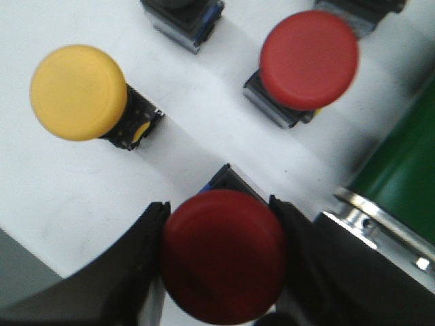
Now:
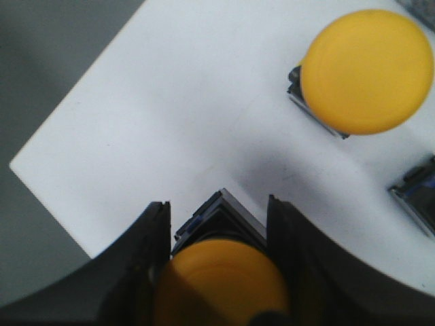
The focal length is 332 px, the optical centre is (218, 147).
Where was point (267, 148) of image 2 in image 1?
[140, 73]
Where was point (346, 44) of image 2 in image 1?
out of view
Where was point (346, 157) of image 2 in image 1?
[208, 72]
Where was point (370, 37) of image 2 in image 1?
out of view
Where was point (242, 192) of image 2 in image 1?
hidden
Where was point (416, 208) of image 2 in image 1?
[250, 83]
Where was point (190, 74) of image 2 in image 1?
[62, 16]
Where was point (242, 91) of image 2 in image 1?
[112, 26]
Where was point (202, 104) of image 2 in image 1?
[77, 41]
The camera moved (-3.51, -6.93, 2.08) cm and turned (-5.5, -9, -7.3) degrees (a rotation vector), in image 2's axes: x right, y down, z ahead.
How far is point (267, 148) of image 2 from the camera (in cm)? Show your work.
Same point in image 1: (140, 73)
Lens distortion: small
With the camera's turn undone = (140, 73) rotated by (5.5, 9, 7.3) degrees = (204, 35)
Parallax in y = 35 − 148 = -113 px
Pixels from centre = 35 − 147 = -112 px
Depth = (focal length × move down − pixels from centre × move ahead) ÷ parallax = (332 × (-6.93) − (-112) × 2.08) ÷ (-113) = (-2300.76 − (-232.96)) ÷ (-113) = -2067.8 ÷ (-113) = 18.3 cm
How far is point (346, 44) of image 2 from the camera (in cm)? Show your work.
Same point in image 1: out of view, so can't triangulate
Depth ≈ 10.3 cm
